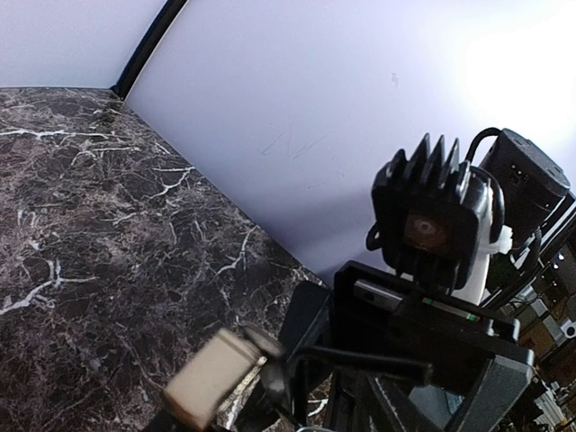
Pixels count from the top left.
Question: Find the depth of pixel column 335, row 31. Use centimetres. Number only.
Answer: 53.5

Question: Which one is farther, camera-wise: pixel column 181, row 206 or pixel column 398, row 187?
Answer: pixel column 181, row 206

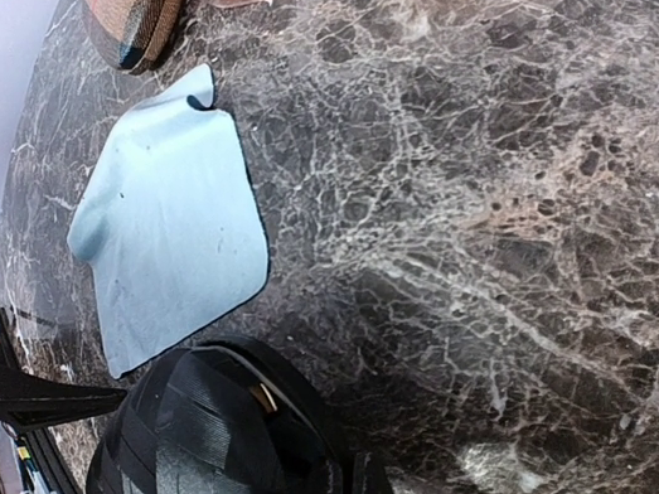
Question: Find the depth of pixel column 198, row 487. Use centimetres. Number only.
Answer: 7.2

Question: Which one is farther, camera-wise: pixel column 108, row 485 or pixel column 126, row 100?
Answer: pixel column 126, row 100

